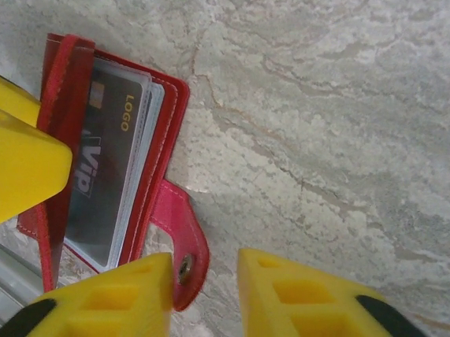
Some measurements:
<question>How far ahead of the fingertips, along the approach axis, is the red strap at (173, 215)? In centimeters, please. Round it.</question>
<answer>3 centimeters</answer>
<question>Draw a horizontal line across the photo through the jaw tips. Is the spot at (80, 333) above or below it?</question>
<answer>below</answer>
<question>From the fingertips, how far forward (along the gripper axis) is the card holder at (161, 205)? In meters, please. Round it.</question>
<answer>0.04 meters</answer>
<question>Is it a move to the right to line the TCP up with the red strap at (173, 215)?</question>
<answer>no</answer>
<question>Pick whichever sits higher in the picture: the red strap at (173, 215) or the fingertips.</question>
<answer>the red strap at (173, 215)</answer>
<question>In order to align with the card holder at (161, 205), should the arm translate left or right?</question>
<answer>left</answer>
